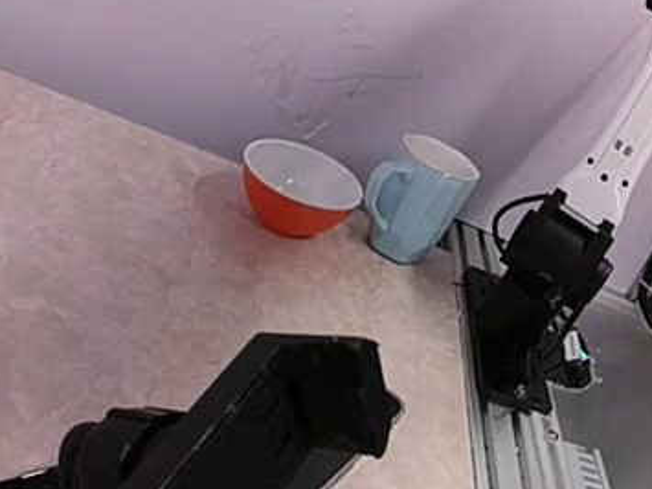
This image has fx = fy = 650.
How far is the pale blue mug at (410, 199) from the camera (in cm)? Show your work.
Actual size: about 12.6 cm
Edges: (376, 251), (447, 145)
Size in the image = sqrt((447 - 376)^2 + (251 - 145)^2) = 128 px
Distance from the camera = focal length * actual size / size in the image = 650 * 12.6 / 128 = 64.0 cm
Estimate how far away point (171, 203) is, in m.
0.56
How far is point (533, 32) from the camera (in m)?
0.67
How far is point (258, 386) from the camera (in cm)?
11.2
